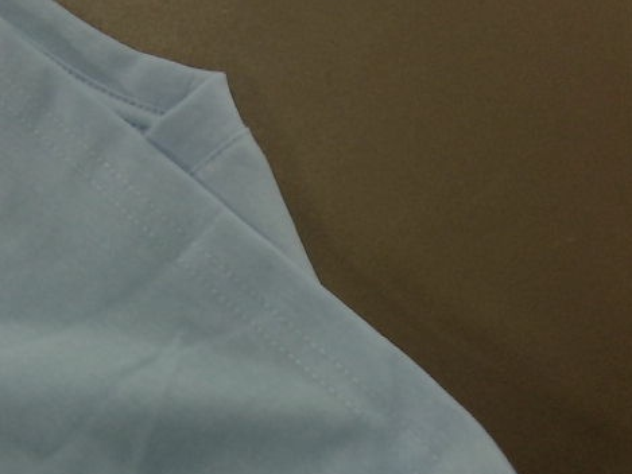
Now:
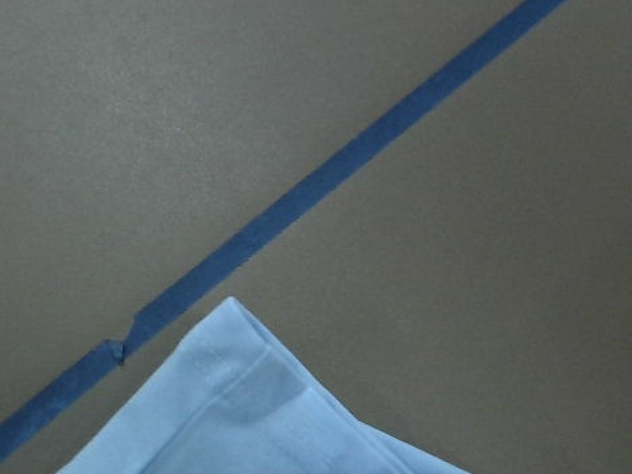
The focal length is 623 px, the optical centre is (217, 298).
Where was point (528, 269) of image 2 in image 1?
out of view
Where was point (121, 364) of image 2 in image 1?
out of view
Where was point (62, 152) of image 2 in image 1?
out of view
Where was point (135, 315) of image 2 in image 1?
out of view
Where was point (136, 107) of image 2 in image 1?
out of view
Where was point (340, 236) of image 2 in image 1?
out of view
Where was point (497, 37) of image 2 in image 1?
out of view
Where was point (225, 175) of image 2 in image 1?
out of view
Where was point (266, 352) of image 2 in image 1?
out of view
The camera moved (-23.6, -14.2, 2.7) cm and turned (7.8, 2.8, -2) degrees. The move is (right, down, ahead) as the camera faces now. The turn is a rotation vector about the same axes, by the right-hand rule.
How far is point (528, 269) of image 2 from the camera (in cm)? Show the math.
Match in image 1: out of view, so can't triangulate
Estimated depth ~ 20.6 cm
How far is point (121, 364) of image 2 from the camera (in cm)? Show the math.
Match in image 1: out of view, so can't triangulate
Estimated depth ~ 20.5 cm
